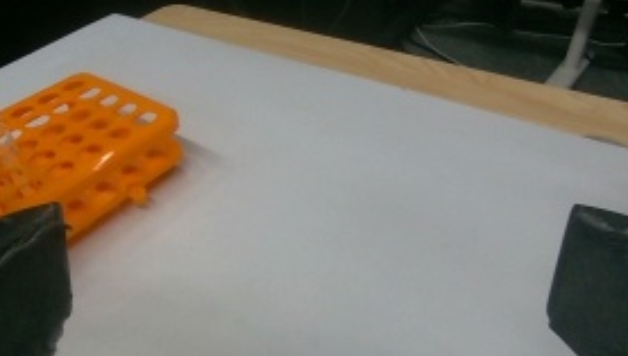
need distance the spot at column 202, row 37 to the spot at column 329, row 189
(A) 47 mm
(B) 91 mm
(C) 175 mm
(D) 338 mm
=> D
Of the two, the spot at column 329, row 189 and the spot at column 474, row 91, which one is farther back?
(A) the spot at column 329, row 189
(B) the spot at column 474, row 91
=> B
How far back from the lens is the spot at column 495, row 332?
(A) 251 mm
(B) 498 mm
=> A
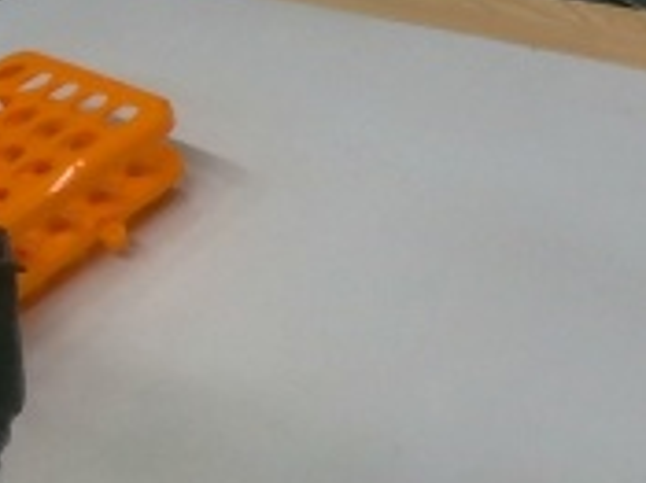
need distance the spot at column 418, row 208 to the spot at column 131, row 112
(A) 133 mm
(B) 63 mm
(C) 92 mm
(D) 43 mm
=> A
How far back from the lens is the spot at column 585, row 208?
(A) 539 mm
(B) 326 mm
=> B
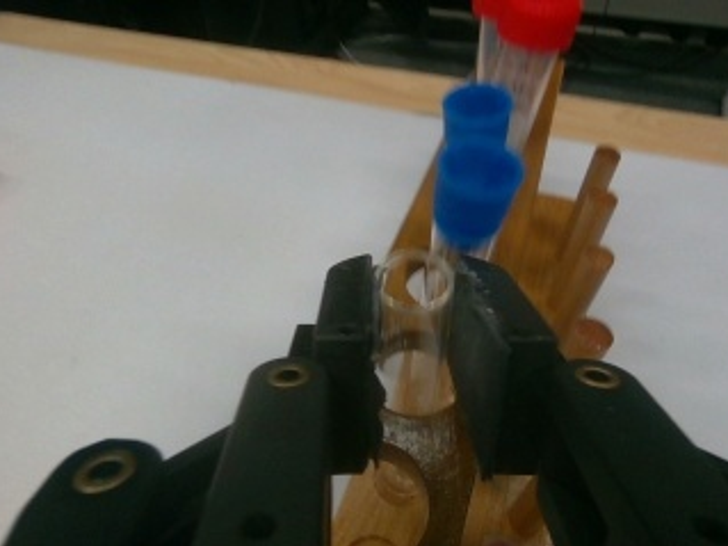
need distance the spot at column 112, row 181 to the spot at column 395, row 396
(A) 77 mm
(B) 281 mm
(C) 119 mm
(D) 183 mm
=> B
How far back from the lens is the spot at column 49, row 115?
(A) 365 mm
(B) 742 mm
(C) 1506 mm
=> A
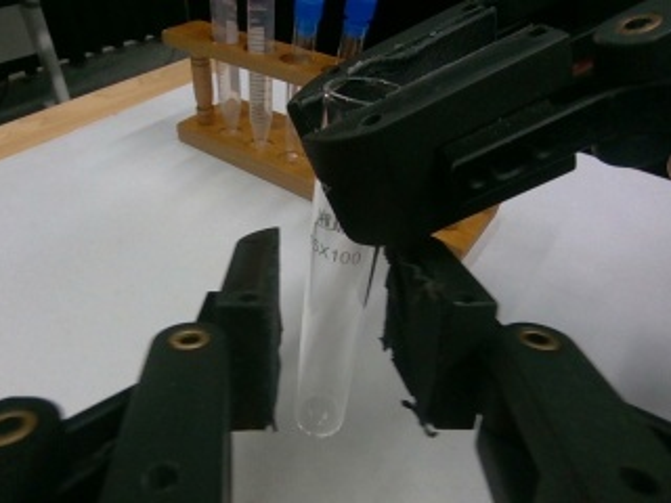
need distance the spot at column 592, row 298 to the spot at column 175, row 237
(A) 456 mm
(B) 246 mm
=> B
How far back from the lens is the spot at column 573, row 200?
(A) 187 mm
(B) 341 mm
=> B
